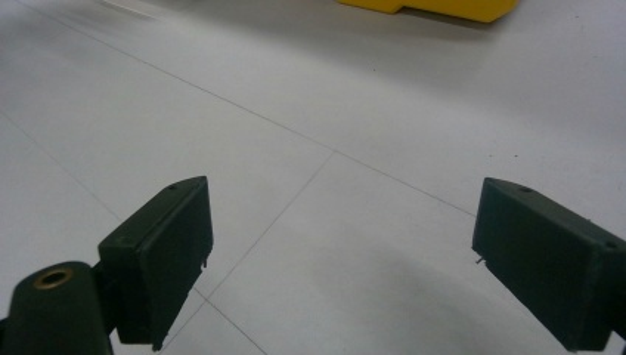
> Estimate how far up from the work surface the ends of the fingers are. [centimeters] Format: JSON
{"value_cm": 3.5}
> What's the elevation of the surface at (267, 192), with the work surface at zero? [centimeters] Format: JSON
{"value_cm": 0.0}
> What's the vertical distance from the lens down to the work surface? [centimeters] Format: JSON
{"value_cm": 13.1}
